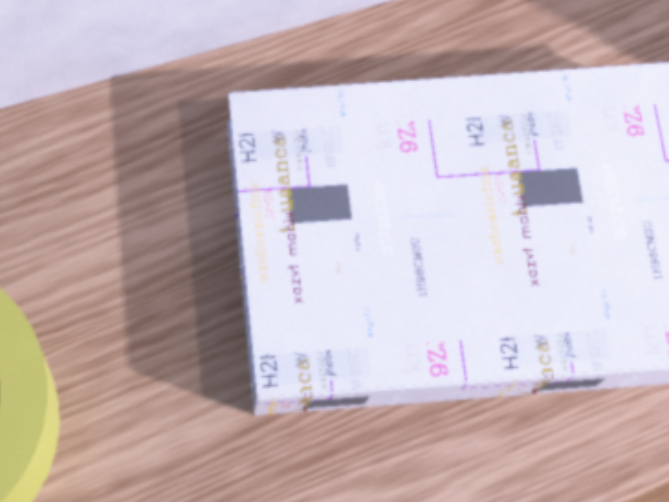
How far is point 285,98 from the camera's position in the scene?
566 mm

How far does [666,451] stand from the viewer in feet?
1.854

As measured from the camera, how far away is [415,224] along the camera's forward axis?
0.554m

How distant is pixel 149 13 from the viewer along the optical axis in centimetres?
55.2

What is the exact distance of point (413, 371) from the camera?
53.4cm

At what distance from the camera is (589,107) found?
57.8 centimetres
